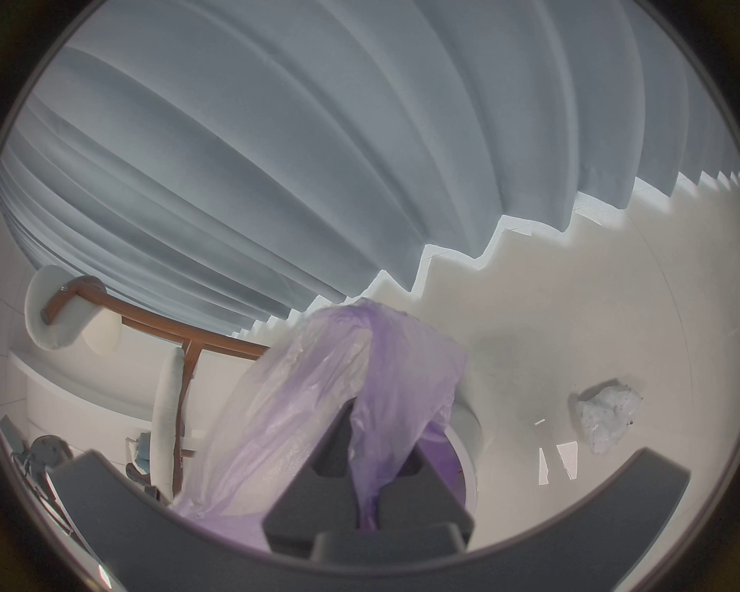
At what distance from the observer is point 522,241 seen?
1.291 feet

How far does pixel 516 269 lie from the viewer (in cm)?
38.5

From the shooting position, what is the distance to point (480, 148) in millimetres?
271

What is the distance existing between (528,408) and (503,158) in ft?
1.51

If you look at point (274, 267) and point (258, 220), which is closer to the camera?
point (258, 220)

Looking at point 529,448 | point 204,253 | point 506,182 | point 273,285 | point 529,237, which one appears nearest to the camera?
point 529,448

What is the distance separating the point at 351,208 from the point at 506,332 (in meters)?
0.39

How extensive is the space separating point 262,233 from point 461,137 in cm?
40.9

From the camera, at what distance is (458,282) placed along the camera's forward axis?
18.29 inches

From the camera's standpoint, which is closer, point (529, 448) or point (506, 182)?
point (529, 448)

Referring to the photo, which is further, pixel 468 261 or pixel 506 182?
pixel 468 261

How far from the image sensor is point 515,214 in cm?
38.7

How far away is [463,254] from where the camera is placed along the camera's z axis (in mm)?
483

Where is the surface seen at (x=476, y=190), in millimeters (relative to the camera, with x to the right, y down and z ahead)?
(193, -195, 309)

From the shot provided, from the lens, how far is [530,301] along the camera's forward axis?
13.57 inches

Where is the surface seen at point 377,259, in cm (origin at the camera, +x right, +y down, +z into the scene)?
(1.7, -7.7, 39.8)

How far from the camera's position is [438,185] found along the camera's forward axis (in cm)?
29.3

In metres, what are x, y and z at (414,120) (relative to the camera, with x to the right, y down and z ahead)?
(0.055, -0.221, 0.194)

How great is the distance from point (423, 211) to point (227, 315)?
41.17 inches

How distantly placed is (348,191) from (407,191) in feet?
0.40

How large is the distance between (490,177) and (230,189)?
19.65 inches

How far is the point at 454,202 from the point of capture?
307mm

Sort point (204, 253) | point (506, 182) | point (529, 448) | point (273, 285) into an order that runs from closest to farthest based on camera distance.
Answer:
point (529, 448) < point (506, 182) < point (204, 253) < point (273, 285)
